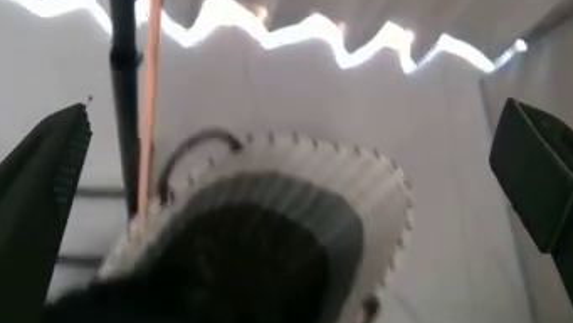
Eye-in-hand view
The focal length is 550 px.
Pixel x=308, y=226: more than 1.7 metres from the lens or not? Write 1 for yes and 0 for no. 0
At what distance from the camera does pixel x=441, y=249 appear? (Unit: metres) 1.32 metres
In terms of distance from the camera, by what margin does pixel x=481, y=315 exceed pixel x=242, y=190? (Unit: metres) 0.30 metres
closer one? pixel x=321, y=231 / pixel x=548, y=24 pixel x=321, y=231
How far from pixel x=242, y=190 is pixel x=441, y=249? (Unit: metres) 0.57 metres
